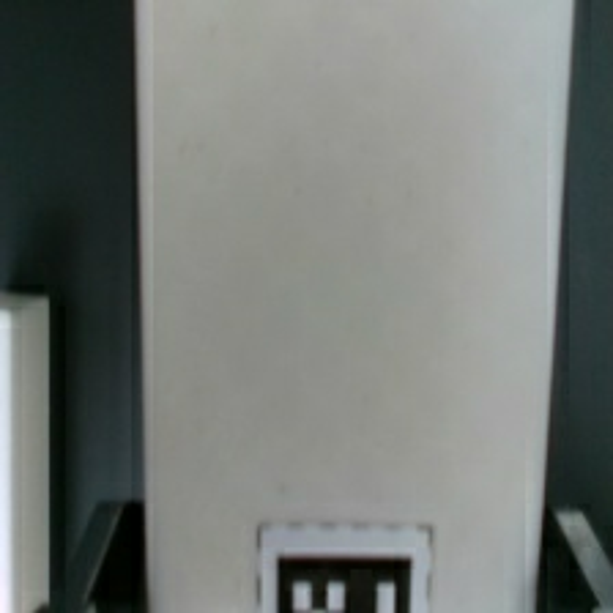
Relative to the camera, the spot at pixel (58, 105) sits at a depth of 19.6 cm.
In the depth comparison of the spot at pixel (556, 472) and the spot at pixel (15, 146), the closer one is the spot at pixel (15, 146).
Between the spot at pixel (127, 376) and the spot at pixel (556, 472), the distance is 21.7 cm.
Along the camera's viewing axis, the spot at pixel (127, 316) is 20.3 cm out.
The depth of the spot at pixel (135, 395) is 20.6 cm.
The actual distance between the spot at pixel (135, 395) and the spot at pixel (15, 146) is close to 8.3 cm.
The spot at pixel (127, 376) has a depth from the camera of 20.5 cm.
